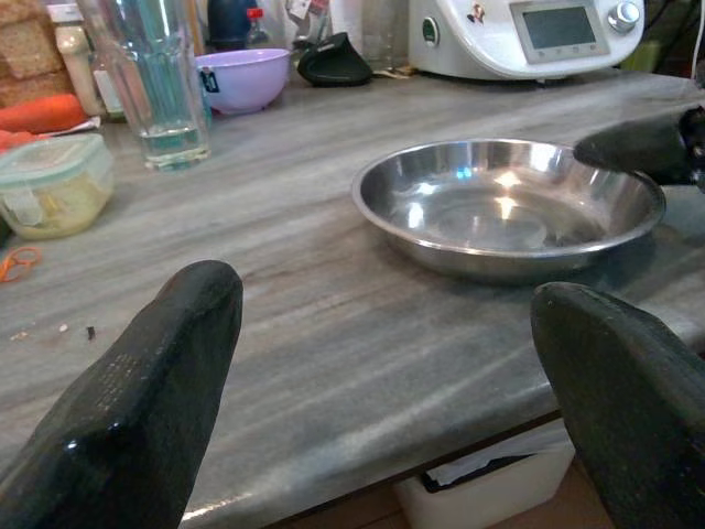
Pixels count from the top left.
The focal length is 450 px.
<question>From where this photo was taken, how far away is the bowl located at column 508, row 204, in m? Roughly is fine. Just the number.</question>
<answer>0.26</answer>
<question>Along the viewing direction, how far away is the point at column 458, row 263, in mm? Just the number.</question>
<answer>200</answer>
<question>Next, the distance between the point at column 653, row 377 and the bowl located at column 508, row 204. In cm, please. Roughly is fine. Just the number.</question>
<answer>21</answer>
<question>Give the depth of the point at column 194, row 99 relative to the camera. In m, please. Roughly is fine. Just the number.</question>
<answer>0.40</answer>
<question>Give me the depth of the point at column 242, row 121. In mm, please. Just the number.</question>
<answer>493</answer>
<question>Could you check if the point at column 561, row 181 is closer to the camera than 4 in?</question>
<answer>Nope</answer>
